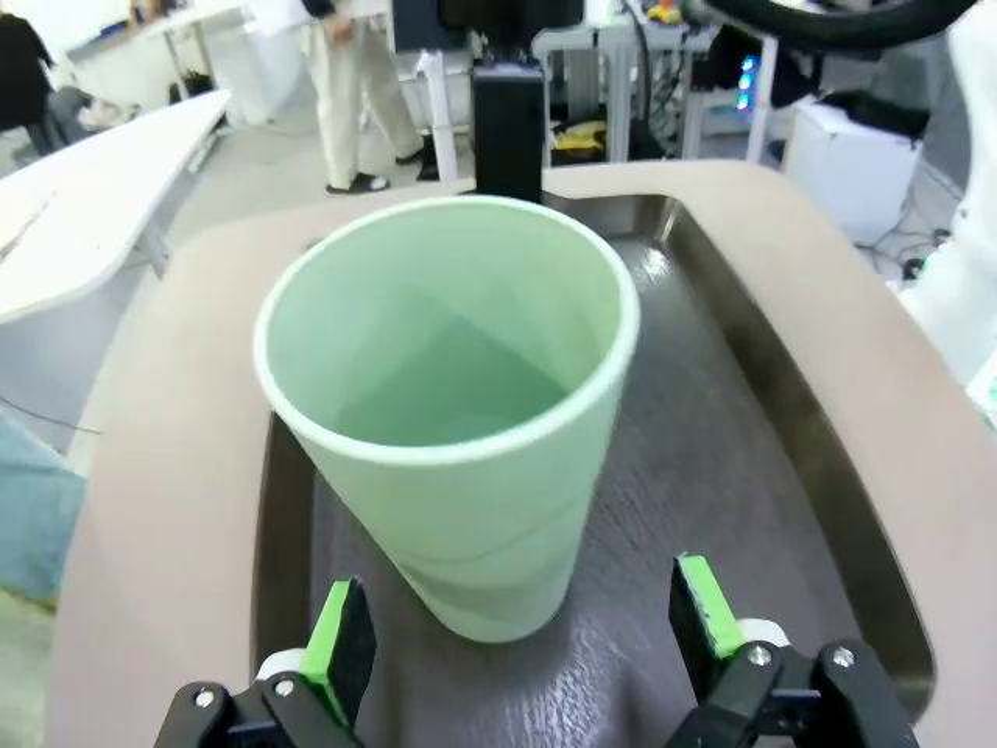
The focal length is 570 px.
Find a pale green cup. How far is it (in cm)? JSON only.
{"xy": [444, 349], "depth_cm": 18.4}
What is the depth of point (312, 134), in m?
2.784
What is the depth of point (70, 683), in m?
0.206
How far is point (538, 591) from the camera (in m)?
0.178
